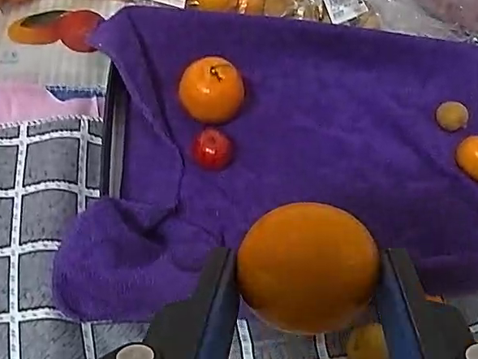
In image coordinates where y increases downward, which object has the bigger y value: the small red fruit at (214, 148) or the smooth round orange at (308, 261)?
the smooth round orange
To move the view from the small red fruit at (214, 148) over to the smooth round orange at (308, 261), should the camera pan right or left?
right
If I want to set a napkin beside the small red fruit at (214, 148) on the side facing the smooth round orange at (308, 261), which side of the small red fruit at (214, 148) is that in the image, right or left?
right
